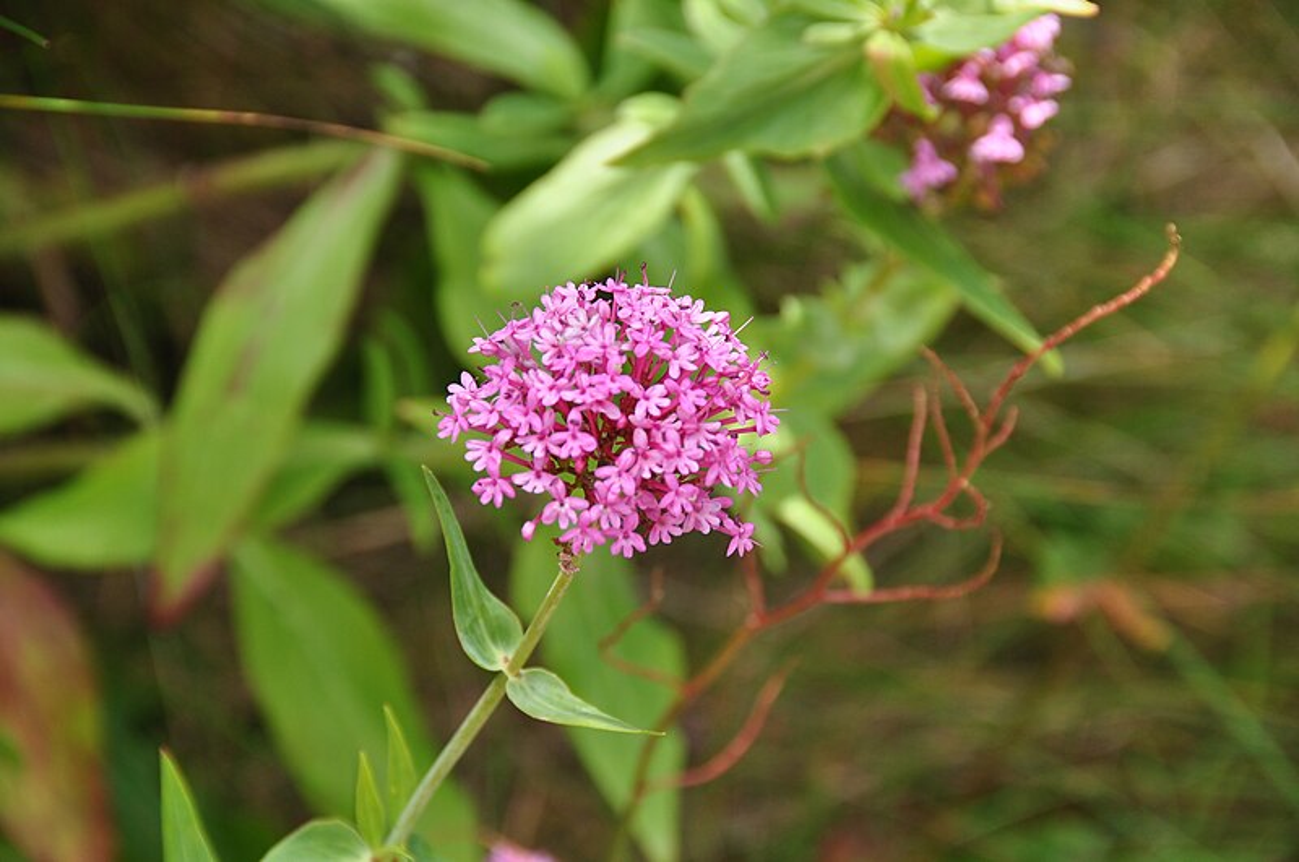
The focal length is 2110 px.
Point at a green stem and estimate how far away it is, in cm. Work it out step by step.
Location: (483, 706)
Opposite edges: (388, 846), (577, 560)
Apparent size = √((577 - 388)² + (846 - 560)²) = 343 px
True size ≈ 4.4 cm
Distance = focal length · true size / apparent size = 2110 · 4.4 / 343 = 27.1 cm
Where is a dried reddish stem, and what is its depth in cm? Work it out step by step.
Location: (898, 521)
Opposite edges: (621, 828), (1176, 234)
Apparent size = √((1176 - 621)² + (828 - 234)²) = 813 px
True size ≈ 12.9 cm
Distance = focal length · true size / apparent size = 2110 · 12.9 / 813 = 33.5 cm
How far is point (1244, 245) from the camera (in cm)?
56.0
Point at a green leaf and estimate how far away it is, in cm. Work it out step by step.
Location: (262, 370)
Opposite edges: (155, 607), (375, 153)
Apparent size = √((375 - 155)² + (607 - 153)²) = 504 px
True size ≈ 10.0 cm
Distance = focal length · true size / apparent size = 2110 · 10.0 / 504 = 41.9 cm
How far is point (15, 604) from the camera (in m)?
0.427
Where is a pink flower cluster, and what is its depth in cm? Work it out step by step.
Location: (617, 416)
Opposite edges: (452, 390), (770, 455)
Apparent size = √((770 - 452)² + (455 - 390)²) = 325 px
True size ≈ 4.1 cm
Distance = focal length · true size / apparent size = 2110 · 4.1 / 325 = 26.6 cm
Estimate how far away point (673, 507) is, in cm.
25.8
